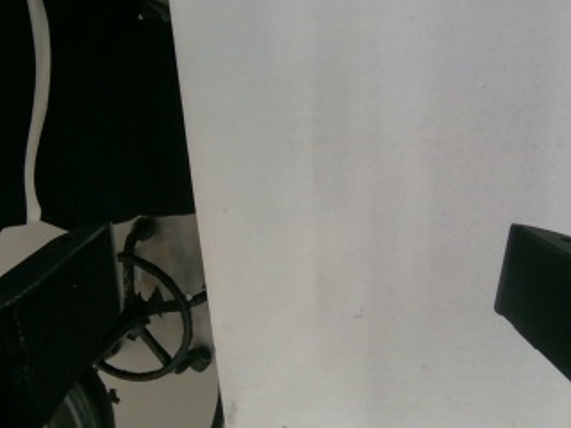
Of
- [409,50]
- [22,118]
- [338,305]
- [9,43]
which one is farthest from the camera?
[22,118]

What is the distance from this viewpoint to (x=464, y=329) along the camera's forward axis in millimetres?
243

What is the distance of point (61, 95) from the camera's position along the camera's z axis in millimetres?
351

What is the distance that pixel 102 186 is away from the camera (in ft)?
1.255

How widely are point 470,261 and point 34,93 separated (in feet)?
1.233

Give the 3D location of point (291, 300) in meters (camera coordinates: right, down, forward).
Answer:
(0.004, 0.057, 0.254)

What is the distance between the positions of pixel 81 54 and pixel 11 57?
0.188 ft

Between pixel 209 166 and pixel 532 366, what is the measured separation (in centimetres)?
23.4

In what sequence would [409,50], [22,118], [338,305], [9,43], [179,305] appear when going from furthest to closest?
[179,305] → [22,118] → [9,43] → [338,305] → [409,50]

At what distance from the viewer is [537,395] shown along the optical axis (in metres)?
0.245

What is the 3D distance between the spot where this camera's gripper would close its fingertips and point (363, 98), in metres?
0.138

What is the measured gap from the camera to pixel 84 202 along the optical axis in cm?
38.4

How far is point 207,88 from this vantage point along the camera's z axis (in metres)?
0.233

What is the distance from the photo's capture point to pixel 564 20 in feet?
0.664

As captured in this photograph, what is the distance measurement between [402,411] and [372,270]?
101 mm

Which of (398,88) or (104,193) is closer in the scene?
(398,88)

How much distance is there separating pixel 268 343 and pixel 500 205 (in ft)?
0.548

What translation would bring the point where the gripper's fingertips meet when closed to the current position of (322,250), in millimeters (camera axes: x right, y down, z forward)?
(18, 17, 132)

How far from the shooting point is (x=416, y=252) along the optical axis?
237 mm

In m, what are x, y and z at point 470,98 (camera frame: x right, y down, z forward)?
(0.101, -0.063, 0.216)

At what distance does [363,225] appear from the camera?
238 mm

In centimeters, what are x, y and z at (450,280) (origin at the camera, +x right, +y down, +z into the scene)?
(10.0, 4.0, 23.8)

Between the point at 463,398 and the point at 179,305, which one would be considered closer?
the point at 463,398

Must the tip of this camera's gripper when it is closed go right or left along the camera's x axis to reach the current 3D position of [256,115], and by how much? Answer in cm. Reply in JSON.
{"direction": "left", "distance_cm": 2.2}

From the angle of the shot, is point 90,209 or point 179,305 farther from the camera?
point 179,305

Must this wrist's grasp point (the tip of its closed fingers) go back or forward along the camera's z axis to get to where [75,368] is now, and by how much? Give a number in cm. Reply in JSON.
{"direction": "back", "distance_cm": 3.8}

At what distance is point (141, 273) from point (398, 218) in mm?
847
